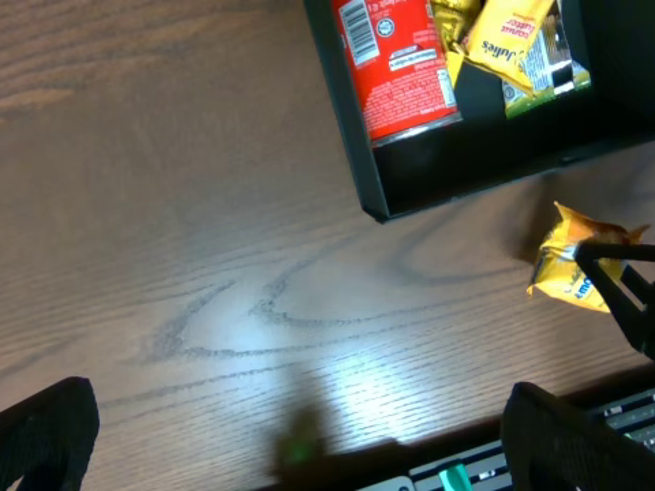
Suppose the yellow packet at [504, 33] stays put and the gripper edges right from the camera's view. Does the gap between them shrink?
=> yes
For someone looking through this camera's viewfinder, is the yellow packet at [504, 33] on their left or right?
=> right
